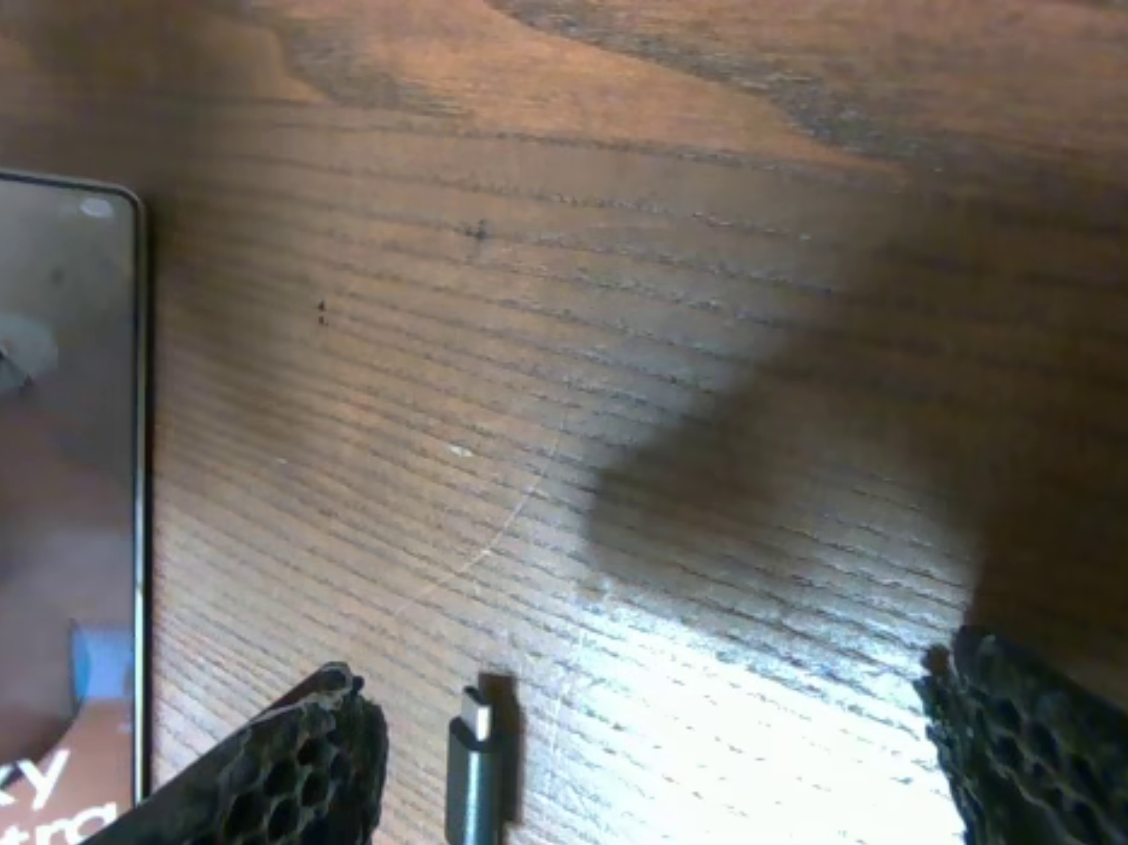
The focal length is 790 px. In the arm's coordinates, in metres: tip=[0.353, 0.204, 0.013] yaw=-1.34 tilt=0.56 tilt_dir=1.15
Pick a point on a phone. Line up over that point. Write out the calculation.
Phone: pixel (6, 264)
Spot straight below the gripper: (701, 653)
Error right in the picture ≈ -0.131 m
Error up in the picture ≈ 0.060 m
Picture right, in the arm's axes = (cos(yaw), sin(yaw)) = (cos(-1.34), sin(-1.34)) = (0.229, -0.973)
Picture up, in the arm's axes = (-sin(yaw), cos(yaw)) = (0.973, 0.229)
Move = error right × picture right + error up × picture up = -0.131 × (0.229, -0.973) + 0.060 × (0.973, 0.229) = (0.028, 0.141) m
Goal = tip + move = (0.353, 0.204) + (0.028, 0.141) = (0.381, 0.345) m
Length of the move = √(0.028² + 0.141²) = 0.144 m
Lined up before the move (within 0.02 m)? 0.144 ≥ 0.02, so no
